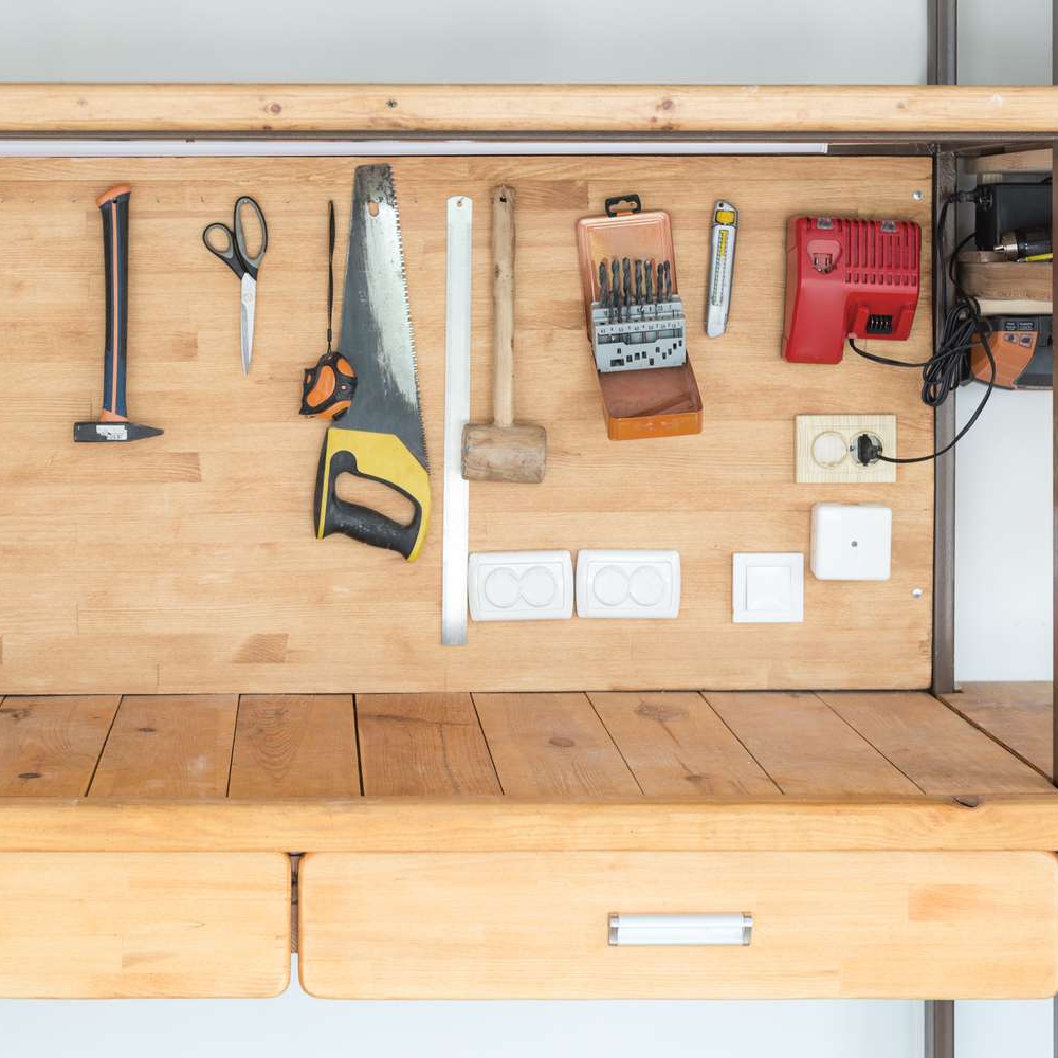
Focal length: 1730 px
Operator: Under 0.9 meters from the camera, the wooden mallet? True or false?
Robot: false
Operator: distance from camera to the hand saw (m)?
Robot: 1.95 meters
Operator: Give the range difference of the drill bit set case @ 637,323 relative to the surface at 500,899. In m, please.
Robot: 0.26 meters
